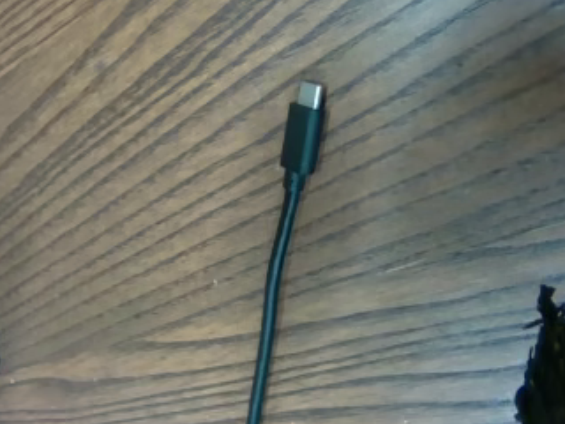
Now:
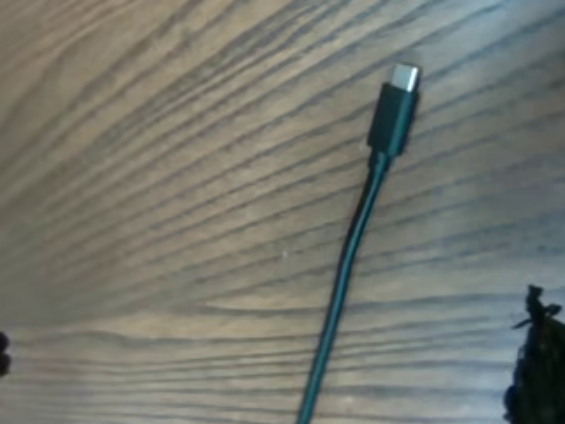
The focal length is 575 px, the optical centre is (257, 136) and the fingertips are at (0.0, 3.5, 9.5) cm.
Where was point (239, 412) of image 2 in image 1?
out of view
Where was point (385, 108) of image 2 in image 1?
[294, 128]
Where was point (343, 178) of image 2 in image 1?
[264, 200]
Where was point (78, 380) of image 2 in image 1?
out of view
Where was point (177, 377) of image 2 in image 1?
[123, 418]
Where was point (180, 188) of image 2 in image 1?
[109, 223]
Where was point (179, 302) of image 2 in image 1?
[119, 340]
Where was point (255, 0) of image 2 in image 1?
[164, 30]
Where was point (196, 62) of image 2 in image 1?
[114, 95]
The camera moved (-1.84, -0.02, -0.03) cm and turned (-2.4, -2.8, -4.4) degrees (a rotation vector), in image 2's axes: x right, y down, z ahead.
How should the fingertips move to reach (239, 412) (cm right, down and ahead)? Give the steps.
In image 1: out of view, so can't triangulate
Estimated depth ≈ 23.3 cm
Right of the camera = (x − centre x) × depth / focal length = (239 − 257) × 23.3 / 575 = -0.7 cm
Down from the camera = (y − centre y) × depth / focal length = (412 − 136) × 23.3 / 575 = 11.2 cm
Offset = (right, down, depth) − fingertips = (-0.7, 11.2, 23.3) − (0.0, 3.5, 9.5) = (-0.7, 7.7, 13.8) cm
Between the fingers? no
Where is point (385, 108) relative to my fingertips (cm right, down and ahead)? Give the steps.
In image 1: (294, 128)
Lens distortion: small
Without the rotation = (294, 128) rotated by (2.4, 2.8, 4.4) degrees = (324, 108)
Disparity in x = 324 − 385 = -61 px
Pixels from centre = 324 − 257 = 67 px
Depth = (focal length × move right − pixels from centre × move ahead) / disparity = (575 × (-1.84) − 67 × (-0.03)) / (-61) = (-1058 − (-2.01)) / (-61) = -1055.99 / (-61) = 17.3 cm
Right of the camera = (x − centre x) × depth / focal length = (385 − 257) × 17.3 / 575 = 3.9 cm
Down from the camera = (y − centre y) × depth / focal length = (108 − 136) × 17.3 / 575 = -0.8 cm
Offset = (right, down, depth) − fingertips = (3.9, -0.8, 17.3) − (0.0, 3.5, 9.5) = (3.9, -4.3, 7.8) cm
Between the fingers? no
